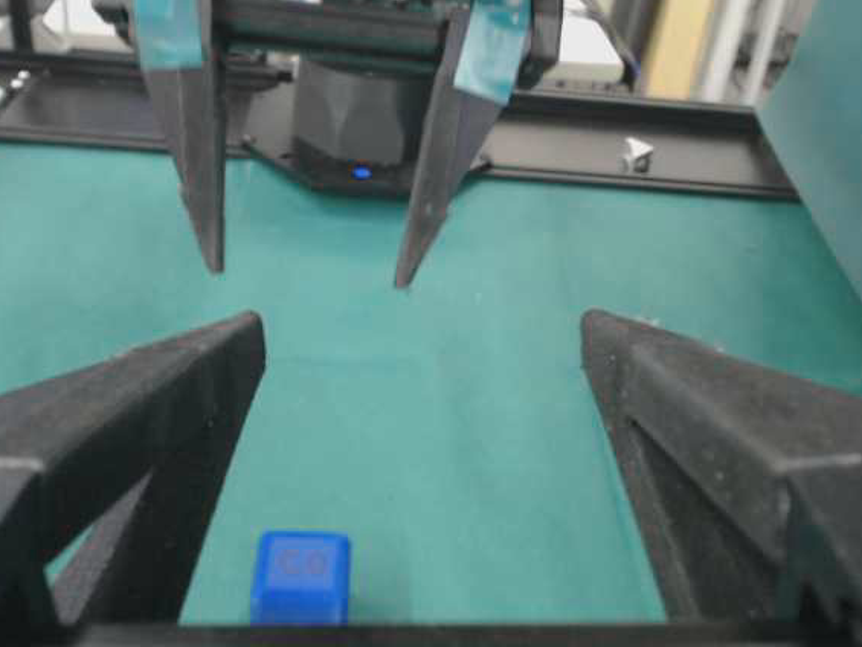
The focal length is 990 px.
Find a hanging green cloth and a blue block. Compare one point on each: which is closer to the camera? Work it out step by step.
Hanging green cloth: pixel (858, 115), depth: about 73.6 cm
Blue block: pixel (301, 574), depth: about 40.1 cm
Depths: 40.1 < 73.6
Closer: blue block
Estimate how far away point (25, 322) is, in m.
0.568
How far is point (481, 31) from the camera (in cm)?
26.2
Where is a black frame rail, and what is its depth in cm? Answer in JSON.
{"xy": [644, 165], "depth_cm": 81.6}
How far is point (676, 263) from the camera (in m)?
0.726
